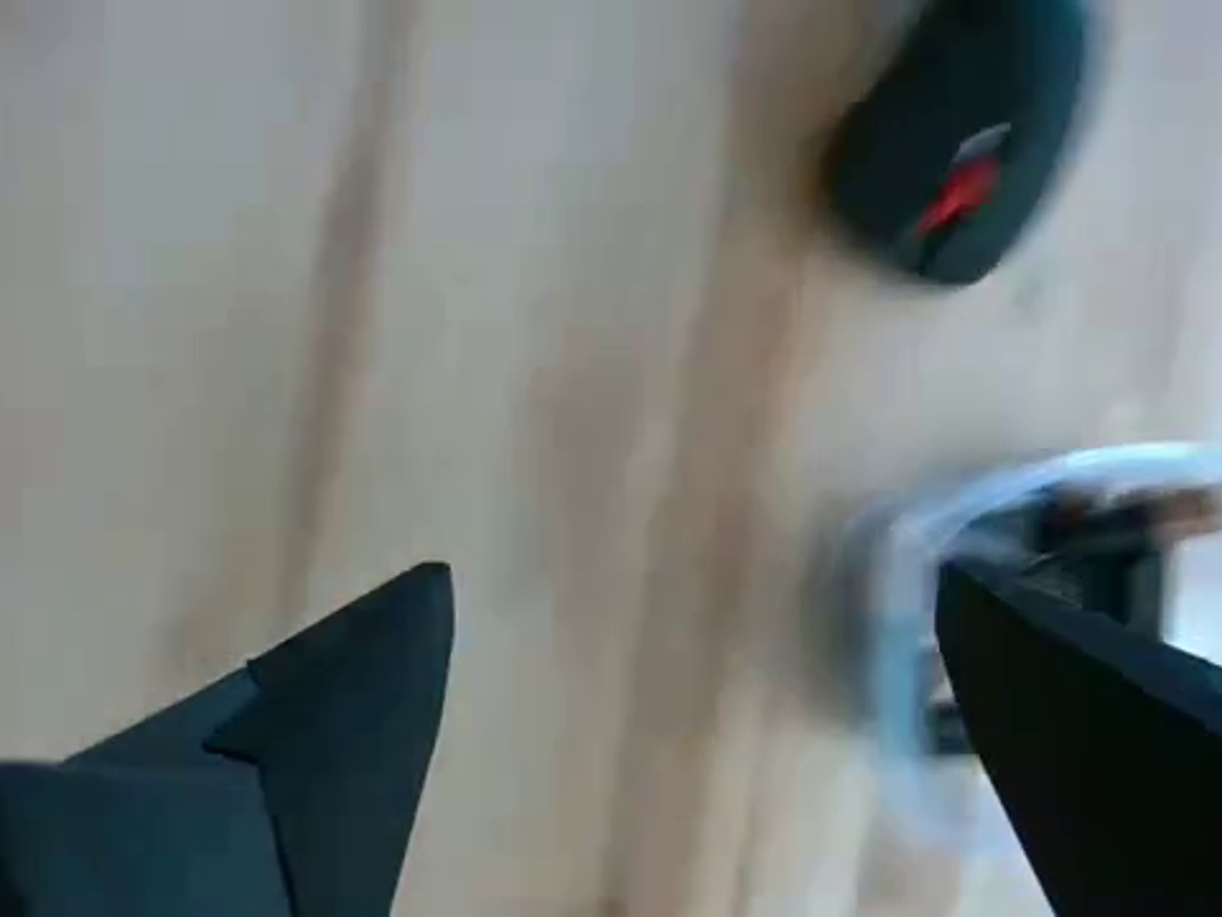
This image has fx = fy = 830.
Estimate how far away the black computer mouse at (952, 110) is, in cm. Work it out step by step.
True size: about 5.1 cm
Opposite edges: (889, 68), (1057, 180)
Size in the image = sqrt((1057 - 889)^2 + (180 - 68)^2) = 202 px
Distance from the camera = focal length * true size / size in the image = 830 * 5.1 / 202 = 21.0 cm
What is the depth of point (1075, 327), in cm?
26.2
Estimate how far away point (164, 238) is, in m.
0.162
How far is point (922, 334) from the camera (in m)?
0.238
